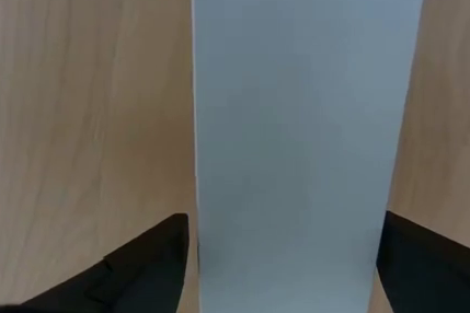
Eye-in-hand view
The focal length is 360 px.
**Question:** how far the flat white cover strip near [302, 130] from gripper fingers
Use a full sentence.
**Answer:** The distance separating the flat white cover strip near [302, 130] from the fingertips is 4.0 cm.

